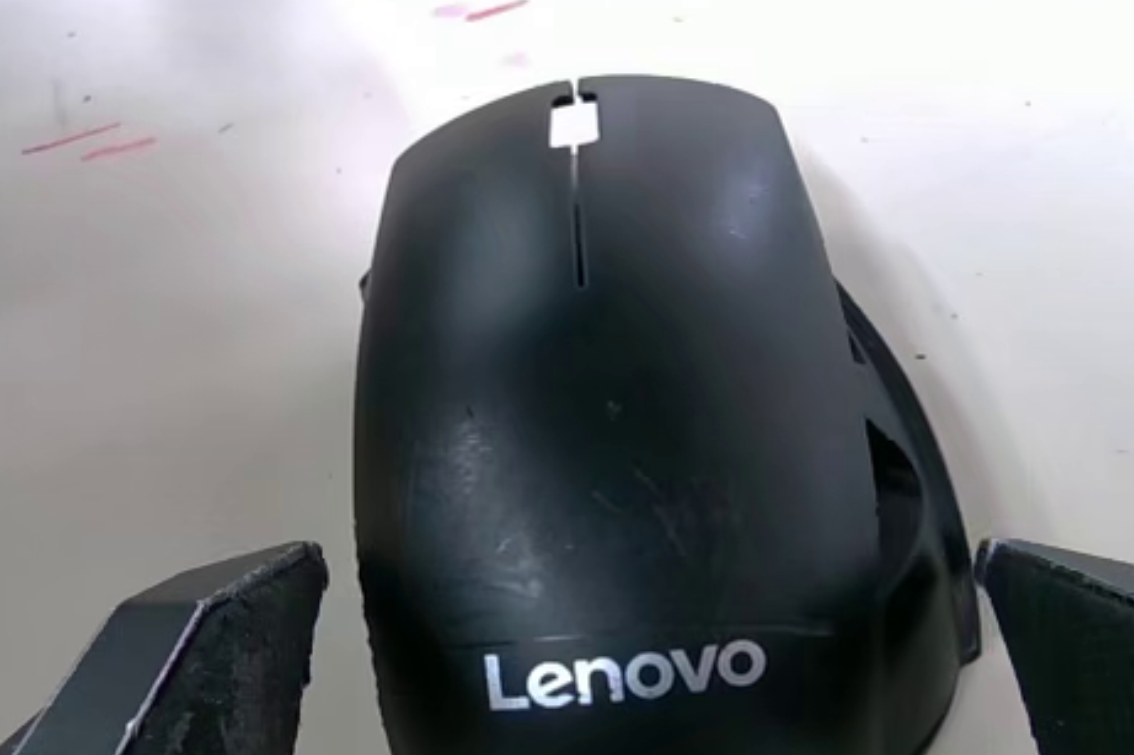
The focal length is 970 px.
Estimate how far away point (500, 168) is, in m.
0.124
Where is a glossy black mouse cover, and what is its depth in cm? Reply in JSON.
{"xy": [665, 549], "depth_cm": 9.3}
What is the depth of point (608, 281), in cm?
10.7
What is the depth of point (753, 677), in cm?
8.9
